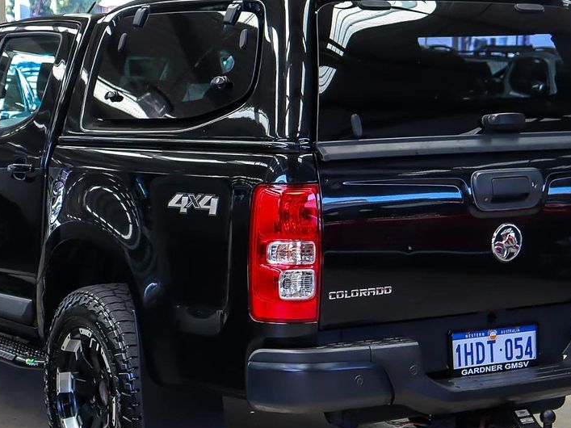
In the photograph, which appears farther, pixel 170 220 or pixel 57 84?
pixel 57 84

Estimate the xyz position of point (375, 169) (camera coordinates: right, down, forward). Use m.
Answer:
(0.26, -0.13, 3.45)

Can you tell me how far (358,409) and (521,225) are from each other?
78cm

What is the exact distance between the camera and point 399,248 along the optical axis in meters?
3.49

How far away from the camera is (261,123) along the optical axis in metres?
3.53

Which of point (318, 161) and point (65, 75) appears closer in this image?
point (318, 161)

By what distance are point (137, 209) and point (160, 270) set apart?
0.79 feet

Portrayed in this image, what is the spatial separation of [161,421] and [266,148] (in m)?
1.02

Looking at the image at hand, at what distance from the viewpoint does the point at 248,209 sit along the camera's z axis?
3412 mm

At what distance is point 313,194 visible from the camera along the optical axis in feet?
11.0

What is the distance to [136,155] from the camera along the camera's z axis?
3.95 metres

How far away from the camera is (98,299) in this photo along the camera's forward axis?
3976mm

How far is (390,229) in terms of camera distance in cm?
347

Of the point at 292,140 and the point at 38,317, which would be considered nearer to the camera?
the point at 292,140

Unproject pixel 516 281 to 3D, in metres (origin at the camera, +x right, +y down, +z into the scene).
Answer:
(0.73, 0.21, 3.73)

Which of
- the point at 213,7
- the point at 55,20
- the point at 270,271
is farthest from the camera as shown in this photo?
the point at 55,20

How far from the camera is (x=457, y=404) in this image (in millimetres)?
3559

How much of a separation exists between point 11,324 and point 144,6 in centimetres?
151

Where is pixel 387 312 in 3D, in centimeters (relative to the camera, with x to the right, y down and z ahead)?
(30, 29, 349)

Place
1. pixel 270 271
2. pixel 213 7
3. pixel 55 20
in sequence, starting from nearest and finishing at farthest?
1. pixel 270 271
2. pixel 213 7
3. pixel 55 20

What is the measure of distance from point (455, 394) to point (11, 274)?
209cm

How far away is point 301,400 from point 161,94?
129 centimetres

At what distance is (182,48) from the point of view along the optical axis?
403 centimetres
